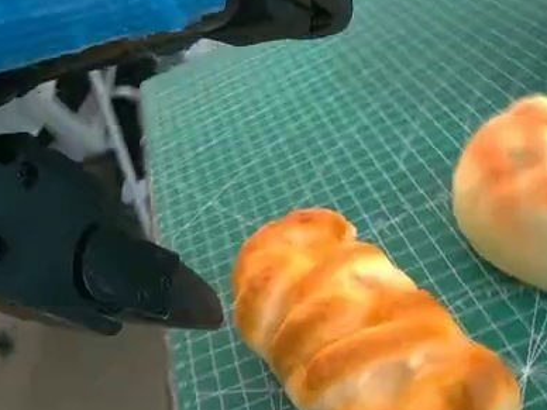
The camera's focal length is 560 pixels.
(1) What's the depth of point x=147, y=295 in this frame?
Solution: about 102 millimeters
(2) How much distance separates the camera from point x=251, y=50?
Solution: about 423 millimeters
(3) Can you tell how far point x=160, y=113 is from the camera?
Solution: about 402 millimeters
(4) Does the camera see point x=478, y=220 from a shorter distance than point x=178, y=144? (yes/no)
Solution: yes
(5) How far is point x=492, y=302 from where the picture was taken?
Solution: about 214 millimeters
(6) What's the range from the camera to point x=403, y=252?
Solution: about 244 millimeters
